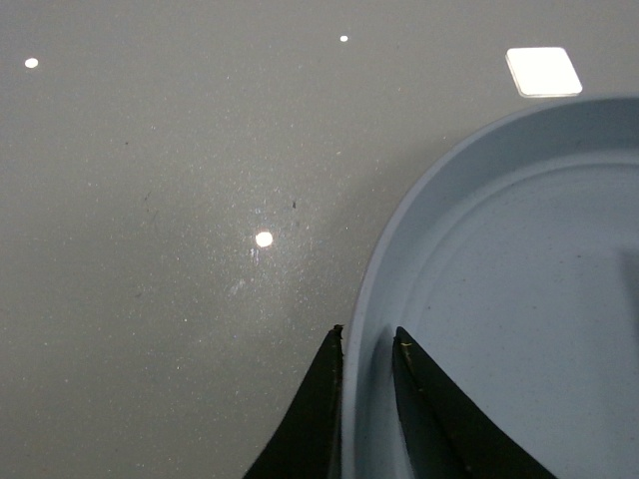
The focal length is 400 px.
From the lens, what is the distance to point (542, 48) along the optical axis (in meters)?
0.175

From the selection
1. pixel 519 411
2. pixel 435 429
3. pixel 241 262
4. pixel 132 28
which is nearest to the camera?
pixel 435 429

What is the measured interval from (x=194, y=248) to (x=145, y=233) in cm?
1.8

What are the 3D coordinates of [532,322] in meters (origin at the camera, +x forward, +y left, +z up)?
(0.114, -0.061, -0.022)

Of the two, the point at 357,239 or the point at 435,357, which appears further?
the point at 357,239

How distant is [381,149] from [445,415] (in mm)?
101

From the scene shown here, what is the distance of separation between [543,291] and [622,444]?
0.137 ft

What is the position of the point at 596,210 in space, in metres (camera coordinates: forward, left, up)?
(0.130, -0.091, 0.012)

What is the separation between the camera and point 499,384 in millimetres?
106

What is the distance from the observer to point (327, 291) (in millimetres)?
123

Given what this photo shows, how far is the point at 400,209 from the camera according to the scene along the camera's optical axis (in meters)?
0.104

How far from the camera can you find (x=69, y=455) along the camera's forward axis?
103 millimetres

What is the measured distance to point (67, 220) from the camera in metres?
0.134

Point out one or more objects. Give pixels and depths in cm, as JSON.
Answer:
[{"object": "plate", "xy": [499, 300], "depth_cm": 11.6}]

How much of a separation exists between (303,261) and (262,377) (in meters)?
0.037

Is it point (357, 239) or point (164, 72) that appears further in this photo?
point (164, 72)

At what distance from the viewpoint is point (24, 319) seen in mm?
119

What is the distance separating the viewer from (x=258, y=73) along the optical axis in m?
0.166
